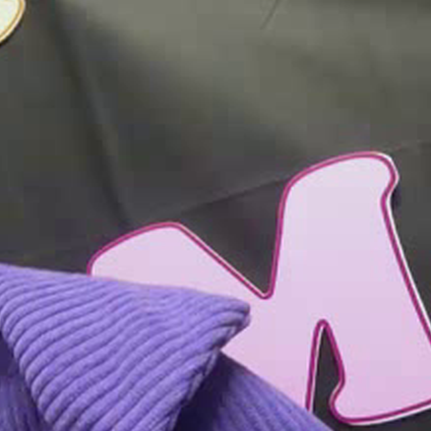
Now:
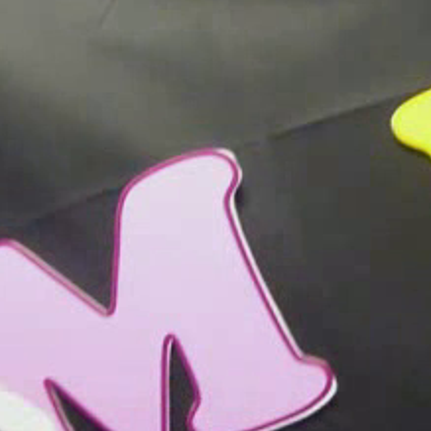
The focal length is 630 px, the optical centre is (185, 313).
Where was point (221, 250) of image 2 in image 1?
[375, 247]
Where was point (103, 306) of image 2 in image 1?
[261, 289]
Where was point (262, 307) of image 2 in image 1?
[409, 302]
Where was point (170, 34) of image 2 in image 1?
[333, 41]
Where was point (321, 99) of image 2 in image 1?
out of view
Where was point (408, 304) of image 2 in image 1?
out of view
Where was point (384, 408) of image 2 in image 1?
out of view
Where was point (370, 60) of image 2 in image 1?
out of view
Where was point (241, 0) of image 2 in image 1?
[398, 14]
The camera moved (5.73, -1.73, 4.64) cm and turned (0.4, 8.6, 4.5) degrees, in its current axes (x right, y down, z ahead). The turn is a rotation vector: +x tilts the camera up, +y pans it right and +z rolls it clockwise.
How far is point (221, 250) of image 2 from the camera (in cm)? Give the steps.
Match in image 1: (375, 247)
Lens distortion: too large to triangulate
Depth: about 57.2 cm
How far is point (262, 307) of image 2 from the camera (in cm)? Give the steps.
Match in image 1: (409, 302)
Lens distortion: too large to triangulate
Depth: about 56.6 cm
